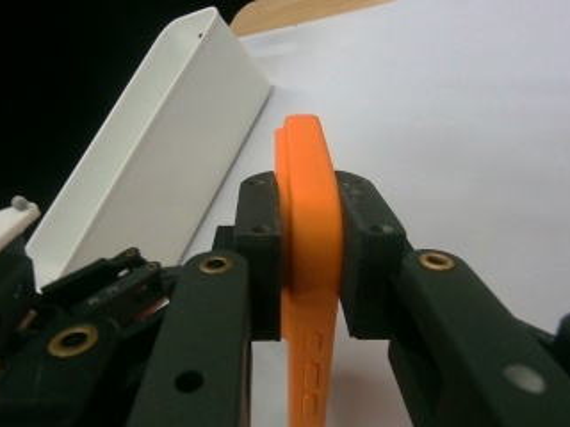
- Depth ordering question: the point at x=499, y=157 in front of the orange phone case at x=307, y=223 relative to the camera?
(1) No
(2) Yes
- 1
- What distance is the point at x=38, y=235 from the camera at?
(1) 19.7 cm
(2) 11.0 cm
(3) 35.3 cm
- 3
- how much further back is the point at x=300, y=59 compared to the point at x=129, y=235
(1) 9.0 cm
(2) 17.1 cm
(3) 2.5 cm
(4) 4.7 cm
- 1
- I want to know how far the point at x=407, y=18 is from the camera.
(1) 11.8 cm
(2) 33.3 cm
(3) 16.6 cm
(4) 23.5 cm
- 2
- What distance separates the point at x=171, y=193 from the camera?
(1) 9.5 cm
(2) 33.4 cm
(3) 17.8 cm
(4) 5.0 cm
- 2
